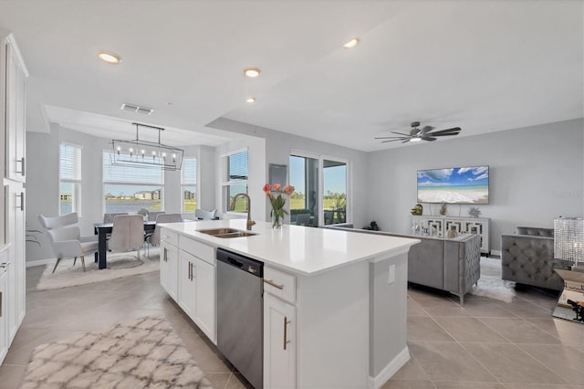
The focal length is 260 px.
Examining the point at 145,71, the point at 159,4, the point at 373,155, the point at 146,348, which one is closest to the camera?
the point at 159,4

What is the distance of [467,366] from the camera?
6.32 ft

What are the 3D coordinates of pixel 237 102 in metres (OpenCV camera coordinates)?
(-0.68, -1.15, 3.26)

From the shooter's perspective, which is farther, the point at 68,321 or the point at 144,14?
the point at 68,321

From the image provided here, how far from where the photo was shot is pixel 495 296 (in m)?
3.25

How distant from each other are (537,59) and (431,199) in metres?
4.21

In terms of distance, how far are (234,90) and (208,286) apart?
208cm

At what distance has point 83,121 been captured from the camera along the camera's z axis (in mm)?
4816

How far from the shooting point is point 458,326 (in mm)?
2512

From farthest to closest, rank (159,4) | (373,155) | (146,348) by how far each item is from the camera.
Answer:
(373,155)
(146,348)
(159,4)

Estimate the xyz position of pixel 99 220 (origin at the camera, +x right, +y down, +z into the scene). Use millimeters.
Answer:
(-4369, 589, 5895)

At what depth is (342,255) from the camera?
155 cm

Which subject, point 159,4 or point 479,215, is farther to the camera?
point 479,215

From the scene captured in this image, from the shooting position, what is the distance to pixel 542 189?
5008 millimetres

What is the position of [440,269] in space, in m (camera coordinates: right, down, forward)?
(1.76, 0.90, 3.10)

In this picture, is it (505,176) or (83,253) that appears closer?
(83,253)

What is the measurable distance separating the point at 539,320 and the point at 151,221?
5983 mm

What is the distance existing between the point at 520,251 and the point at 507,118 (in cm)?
257

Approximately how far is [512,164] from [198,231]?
6192mm

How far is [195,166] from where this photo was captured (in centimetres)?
714

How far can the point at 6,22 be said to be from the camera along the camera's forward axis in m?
1.80

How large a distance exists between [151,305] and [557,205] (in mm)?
6881

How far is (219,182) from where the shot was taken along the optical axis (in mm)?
7062
